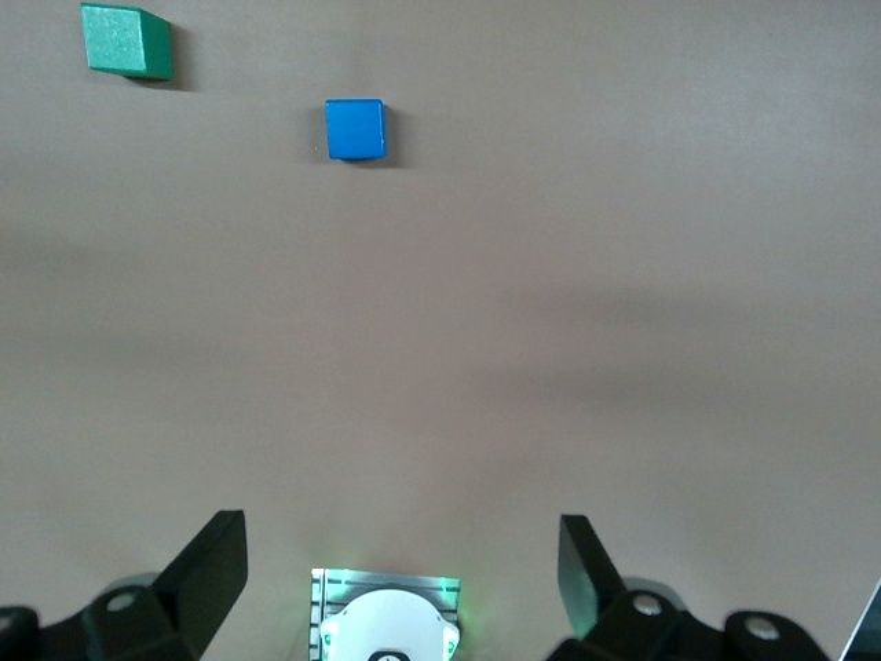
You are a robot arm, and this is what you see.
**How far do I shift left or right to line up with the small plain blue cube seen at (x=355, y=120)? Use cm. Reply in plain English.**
Compared with the fingertips, the small plain blue cube seen at (x=355, y=120) sits off to the side by 6.3cm left.

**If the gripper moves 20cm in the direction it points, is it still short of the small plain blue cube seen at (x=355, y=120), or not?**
yep

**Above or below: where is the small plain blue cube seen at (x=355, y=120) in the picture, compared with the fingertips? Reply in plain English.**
In the picture, the small plain blue cube seen at (x=355, y=120) is above the fingertips.

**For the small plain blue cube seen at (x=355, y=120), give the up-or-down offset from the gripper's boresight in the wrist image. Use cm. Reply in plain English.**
In the tool frame, the up-or-down offset from the tool line to the small plain blue cube seen at (x=355, y=120) is 20.8cm up.

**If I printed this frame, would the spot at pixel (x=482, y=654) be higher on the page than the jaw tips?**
Nope.

